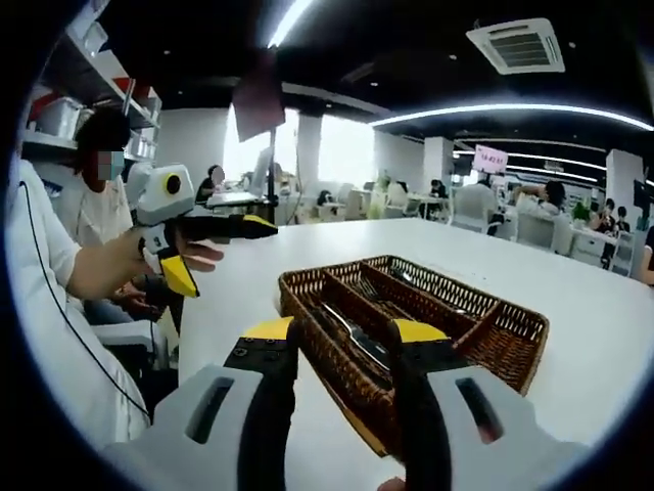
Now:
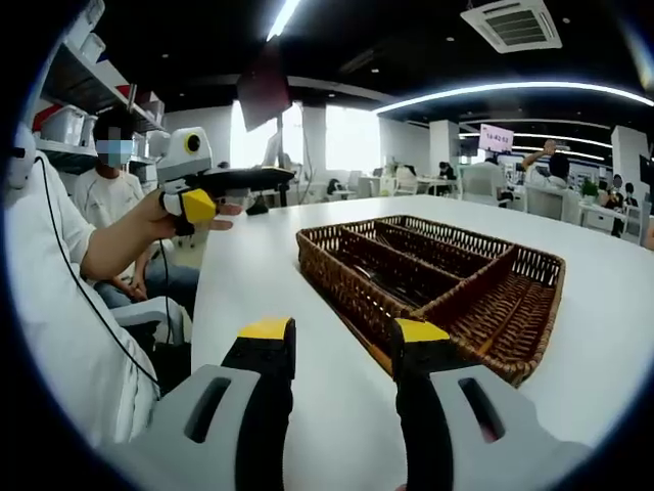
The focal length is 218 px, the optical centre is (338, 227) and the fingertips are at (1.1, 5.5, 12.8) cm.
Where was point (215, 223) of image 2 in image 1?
[197, 264]
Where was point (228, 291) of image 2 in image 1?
[211, 334]
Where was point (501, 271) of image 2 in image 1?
[483, 330]
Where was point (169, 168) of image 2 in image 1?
[148, 212]
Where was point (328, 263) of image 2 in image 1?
[308, 323]
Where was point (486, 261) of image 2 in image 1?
[470, 324]
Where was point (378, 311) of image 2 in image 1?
[356, 375]
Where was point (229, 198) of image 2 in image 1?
[210, 243]
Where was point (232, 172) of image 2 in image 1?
[215, 216]
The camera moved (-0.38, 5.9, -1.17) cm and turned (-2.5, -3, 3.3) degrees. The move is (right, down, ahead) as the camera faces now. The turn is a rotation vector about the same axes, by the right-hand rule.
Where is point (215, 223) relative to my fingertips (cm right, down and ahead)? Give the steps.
Match in image 1: (197, 264)
Lens distortion: too large to triangulate
Estimated depth ≈ 28.3 cm
Right of the camera ≈ -18.2 cm
Down from the camera ≈ -0.6 cm
Offset = (right, down, depth) − fingertips = (-18.2, -0.6, 28.3) − (1.1, 5.5, 12.8) = (-19.3, -6.1, 15.5) cm
Is that point where the fingertips would close? no
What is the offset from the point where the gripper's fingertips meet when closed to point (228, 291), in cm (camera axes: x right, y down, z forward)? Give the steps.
Match in image 1: (211, 334)
Lens distortion: too large to triangulate
Estimated depth ≈ 25.4 cm
Right of the camera ≈ -14.7 cm
Down from the camera ≈ 8.5 cm
Offset = (right, down, depth) − fingertips = (-14.7, 8.5, 25.4) − (1.1, 5.5, 12.8) = (-15.8, 3.0, 12.6) cm
Is that point where the fingertips would close? no
